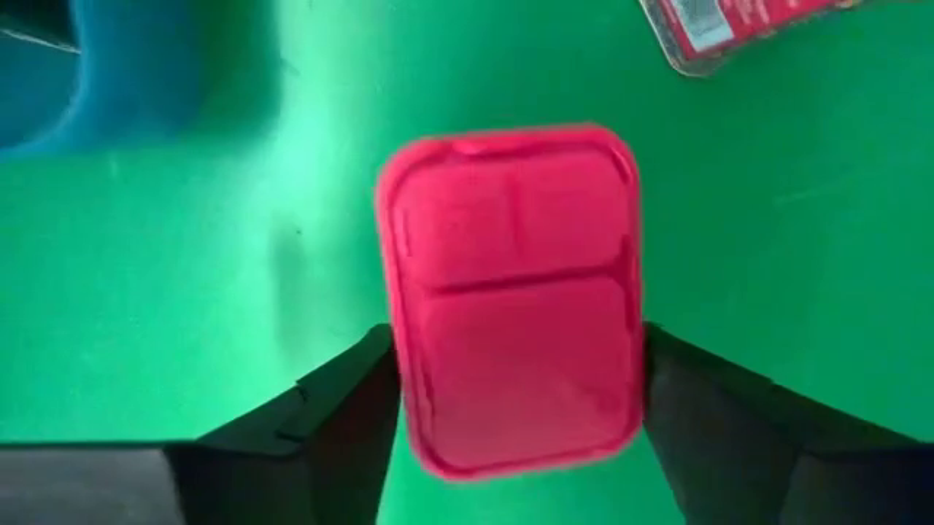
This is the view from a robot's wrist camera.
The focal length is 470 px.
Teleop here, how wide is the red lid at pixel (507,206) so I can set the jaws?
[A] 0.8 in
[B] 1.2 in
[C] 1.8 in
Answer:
[C]
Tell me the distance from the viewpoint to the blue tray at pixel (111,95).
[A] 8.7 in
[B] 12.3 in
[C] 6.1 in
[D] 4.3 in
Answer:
[D]
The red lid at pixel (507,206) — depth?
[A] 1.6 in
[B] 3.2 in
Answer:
[B]
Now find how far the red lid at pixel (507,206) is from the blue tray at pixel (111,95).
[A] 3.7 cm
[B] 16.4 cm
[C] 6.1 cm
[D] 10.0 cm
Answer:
[D]
